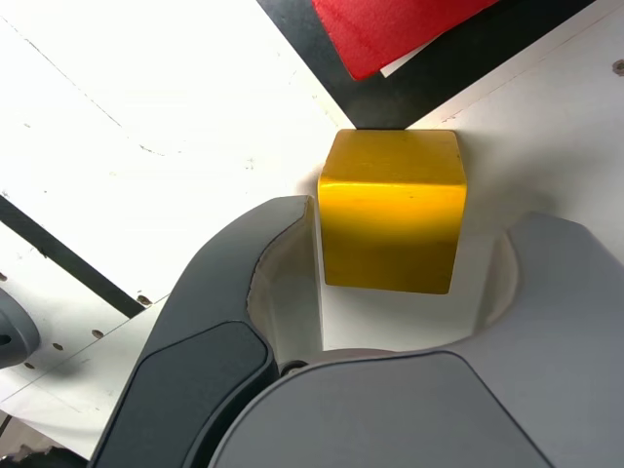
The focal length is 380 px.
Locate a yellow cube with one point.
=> 392,211
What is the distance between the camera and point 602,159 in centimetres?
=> 12.4 centimetres.
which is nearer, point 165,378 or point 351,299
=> Point 165,378.
